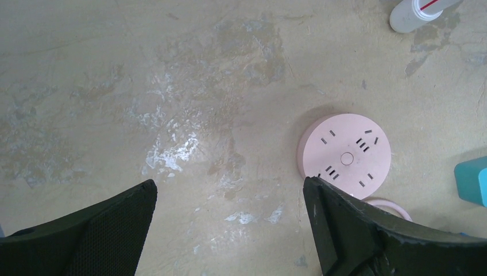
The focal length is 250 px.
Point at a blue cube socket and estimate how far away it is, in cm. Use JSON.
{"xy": [471, 169], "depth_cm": 28.7}
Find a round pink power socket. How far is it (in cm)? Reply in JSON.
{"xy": [344, 146], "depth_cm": 27.1}
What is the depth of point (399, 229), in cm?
7.0
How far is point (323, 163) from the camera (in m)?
0.272
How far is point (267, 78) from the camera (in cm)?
29.1
